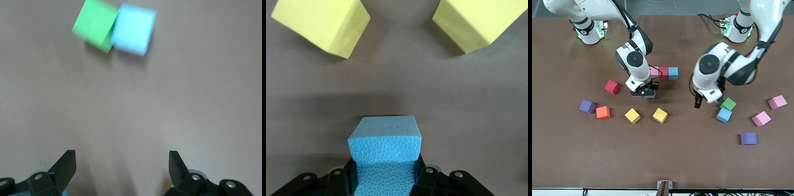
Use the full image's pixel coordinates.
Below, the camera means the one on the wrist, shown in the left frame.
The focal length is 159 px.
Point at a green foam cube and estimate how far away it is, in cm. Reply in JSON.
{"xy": [95, 24], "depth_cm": 27.4}
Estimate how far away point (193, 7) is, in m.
0.31
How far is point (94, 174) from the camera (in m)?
0.36
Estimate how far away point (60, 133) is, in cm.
36.0
